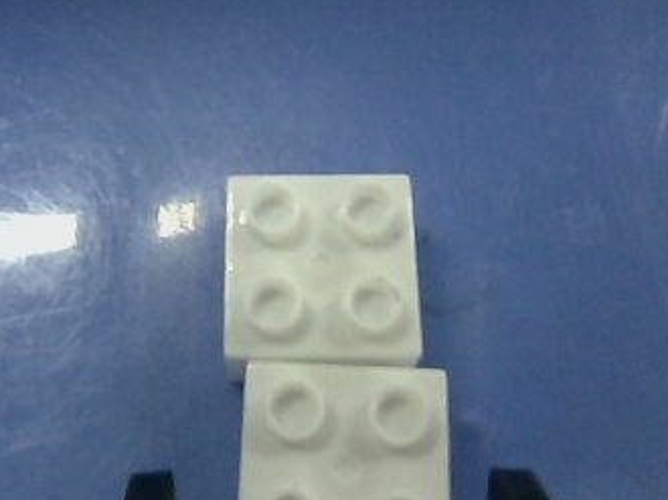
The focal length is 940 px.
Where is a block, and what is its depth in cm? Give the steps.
Position in the image: (345, 456)
Edge pixels: (241, 470), (447, 478)
Span in pixels = sqrt((447 - 241)^2 + (478 - 470)^2) = 206 px
Actual span: about 3.2 cm
Depth = focal length * actual span / span in pixels = 940 * 3.2 / 206 = 14.6 cm
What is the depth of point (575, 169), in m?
0.18
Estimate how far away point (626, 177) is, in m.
0.18
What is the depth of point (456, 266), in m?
0.18
